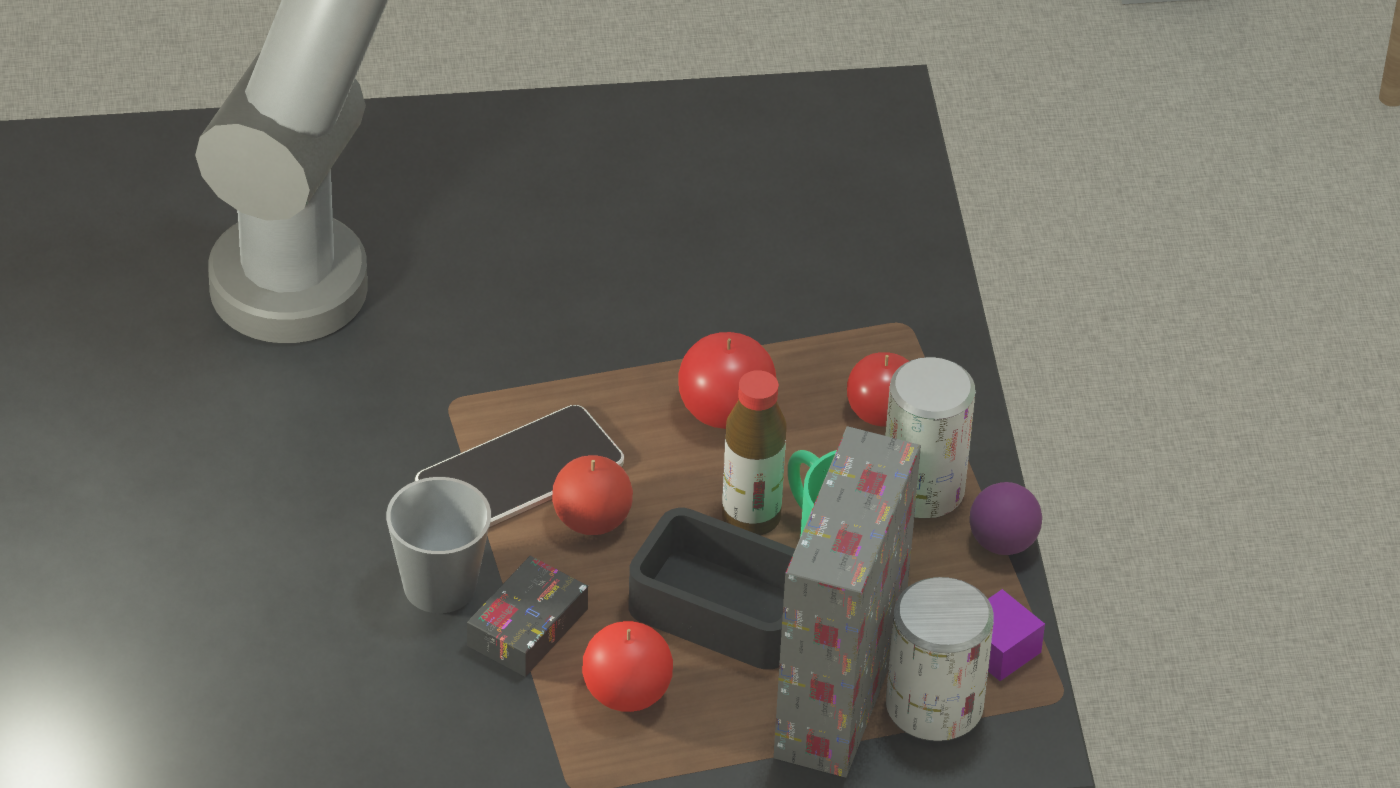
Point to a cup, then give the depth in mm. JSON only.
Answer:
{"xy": [439, 541], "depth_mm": 3552}

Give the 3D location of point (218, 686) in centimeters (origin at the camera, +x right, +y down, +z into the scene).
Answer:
(-36.4, 22.1, 347.1)

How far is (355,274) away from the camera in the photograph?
373.3 centimetres

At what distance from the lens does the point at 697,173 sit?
3879 millimetres

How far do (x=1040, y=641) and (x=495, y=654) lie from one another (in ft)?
1.364

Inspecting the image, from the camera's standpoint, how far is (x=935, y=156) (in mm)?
3902

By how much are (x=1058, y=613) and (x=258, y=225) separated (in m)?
1.123

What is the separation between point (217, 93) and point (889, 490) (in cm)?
178.3

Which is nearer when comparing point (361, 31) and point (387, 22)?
point (361, 31)

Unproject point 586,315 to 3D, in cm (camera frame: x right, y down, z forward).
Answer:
(-9.3, -6.4, 375.7)

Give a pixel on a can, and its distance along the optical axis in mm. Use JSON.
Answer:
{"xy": [936, 426], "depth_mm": 3530}

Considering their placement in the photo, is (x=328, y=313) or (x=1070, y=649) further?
(x=1070, y=649)

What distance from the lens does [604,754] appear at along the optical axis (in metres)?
3.436

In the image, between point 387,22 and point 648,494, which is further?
point 387,22

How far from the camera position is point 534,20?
198.94 inches

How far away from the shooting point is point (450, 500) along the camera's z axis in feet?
11.569

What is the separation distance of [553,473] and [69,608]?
0.395 m

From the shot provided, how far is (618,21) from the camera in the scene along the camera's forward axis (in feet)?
16.588

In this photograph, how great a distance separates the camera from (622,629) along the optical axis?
3441 millimetres
